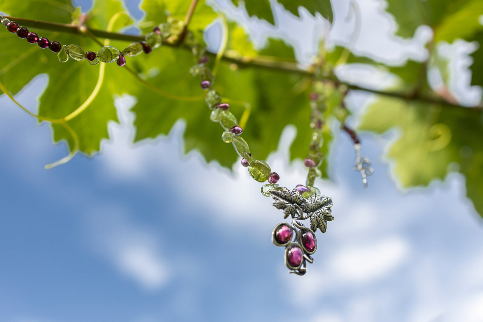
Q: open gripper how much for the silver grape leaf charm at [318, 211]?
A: 14 millimetres
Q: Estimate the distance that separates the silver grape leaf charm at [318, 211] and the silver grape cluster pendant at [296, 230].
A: 17 millimetres
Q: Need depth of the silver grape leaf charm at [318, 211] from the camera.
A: 267 millimetres
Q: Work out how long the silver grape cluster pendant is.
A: 42 millimetres
